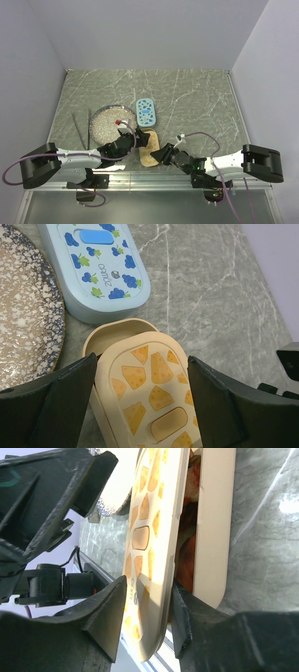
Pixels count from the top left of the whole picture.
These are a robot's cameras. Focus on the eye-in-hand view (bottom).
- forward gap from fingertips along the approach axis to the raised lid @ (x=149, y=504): 0.044 m.
